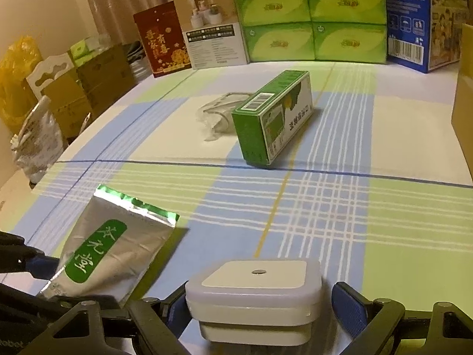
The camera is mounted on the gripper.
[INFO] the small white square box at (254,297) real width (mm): 52
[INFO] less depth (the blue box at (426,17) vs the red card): blue box
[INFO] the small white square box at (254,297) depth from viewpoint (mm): 101
